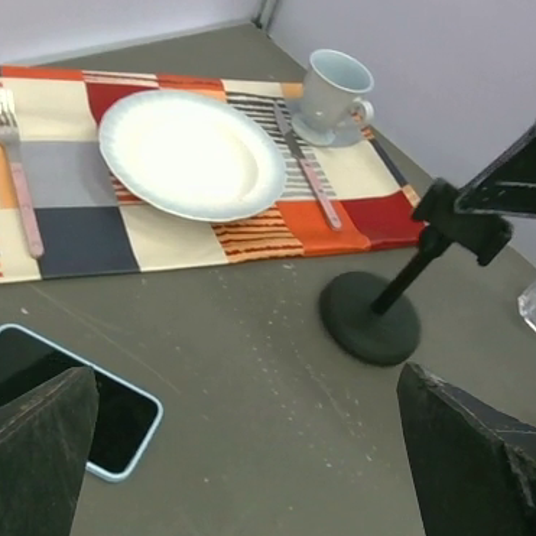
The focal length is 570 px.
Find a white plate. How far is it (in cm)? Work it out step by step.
Location: (184, 150)
Opposite edges: (100, 125), (283, 186)
Size in pixels = √((283 − 100)² + (186 − 125)²) = 193 px
Physical size ≈ 20.7 cm
Distance = focal length × physical size / size in pixels = 570 × 20.7 / 193 = 61.1 cm
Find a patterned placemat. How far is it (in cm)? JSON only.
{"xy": [100, 230], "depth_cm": 56.0}
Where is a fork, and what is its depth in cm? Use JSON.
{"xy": [0, 103], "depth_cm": 61.0}
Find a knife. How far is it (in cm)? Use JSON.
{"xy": [286, 132], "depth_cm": 74.9}
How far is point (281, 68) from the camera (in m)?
0.851
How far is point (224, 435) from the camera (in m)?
0.476
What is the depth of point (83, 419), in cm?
13.9
